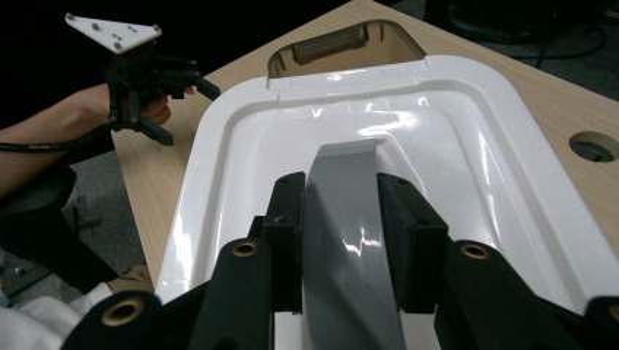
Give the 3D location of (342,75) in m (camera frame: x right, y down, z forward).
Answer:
(0.019, -0.058, 0.181)

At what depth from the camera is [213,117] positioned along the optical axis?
0.580 feet

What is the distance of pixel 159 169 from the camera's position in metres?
0.499

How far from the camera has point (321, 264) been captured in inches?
3.12

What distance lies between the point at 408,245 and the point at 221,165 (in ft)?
0.375

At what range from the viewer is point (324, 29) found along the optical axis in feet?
2.153

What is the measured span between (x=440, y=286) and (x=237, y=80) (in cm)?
59.8

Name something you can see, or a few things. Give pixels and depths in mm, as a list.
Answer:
- grey handle (351, 219): 84 mm

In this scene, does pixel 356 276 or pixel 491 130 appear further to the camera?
pixel 491 130

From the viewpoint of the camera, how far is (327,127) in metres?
0.167

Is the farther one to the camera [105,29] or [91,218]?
[91,218]

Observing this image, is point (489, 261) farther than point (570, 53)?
No

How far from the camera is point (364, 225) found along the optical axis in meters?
0.082

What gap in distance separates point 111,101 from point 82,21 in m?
0.089

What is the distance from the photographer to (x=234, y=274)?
62 mm

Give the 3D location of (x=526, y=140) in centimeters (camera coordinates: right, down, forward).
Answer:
(8.9, -1.4, 12.9)

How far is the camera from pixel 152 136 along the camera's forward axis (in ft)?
1.223

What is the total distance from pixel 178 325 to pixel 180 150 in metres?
0.493
